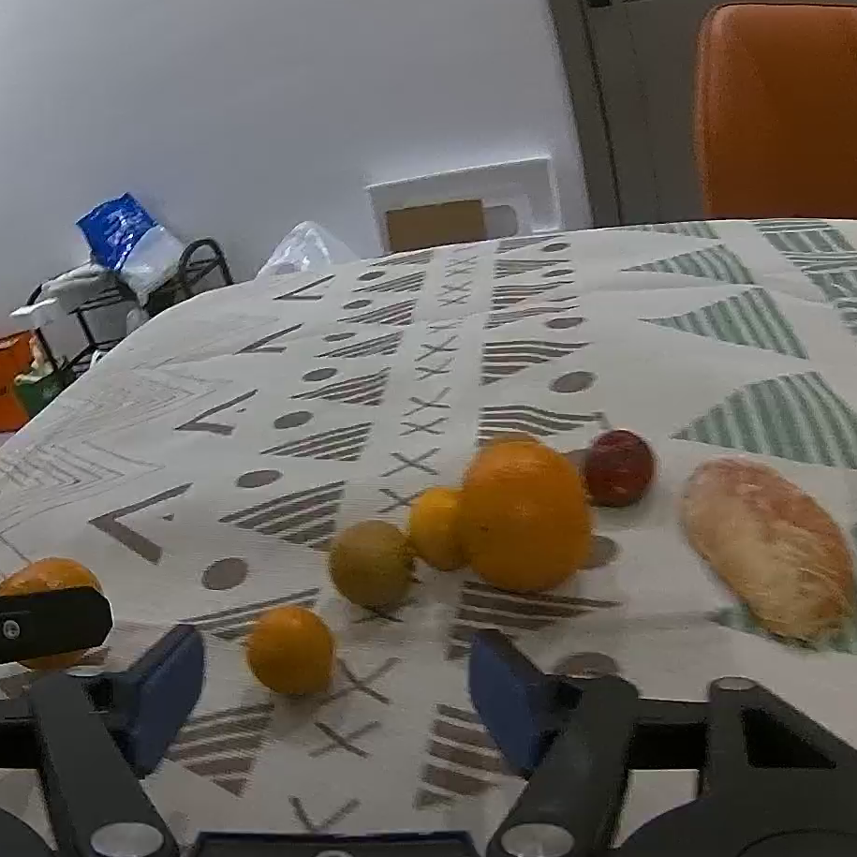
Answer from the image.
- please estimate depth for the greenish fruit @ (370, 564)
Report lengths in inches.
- Its depth is about 8.2 inches.
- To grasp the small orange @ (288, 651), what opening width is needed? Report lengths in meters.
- 0.025 meters or so.
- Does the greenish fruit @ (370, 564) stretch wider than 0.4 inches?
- Yes.
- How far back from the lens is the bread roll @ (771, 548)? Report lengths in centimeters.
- I'd say 16.6 centimeters.
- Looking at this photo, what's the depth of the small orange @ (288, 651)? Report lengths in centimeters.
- It's about 18.7 centimeters away.
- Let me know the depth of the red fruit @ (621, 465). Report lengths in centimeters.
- The red fruit @ (621, 465) sits about 21.3 centimeters away.
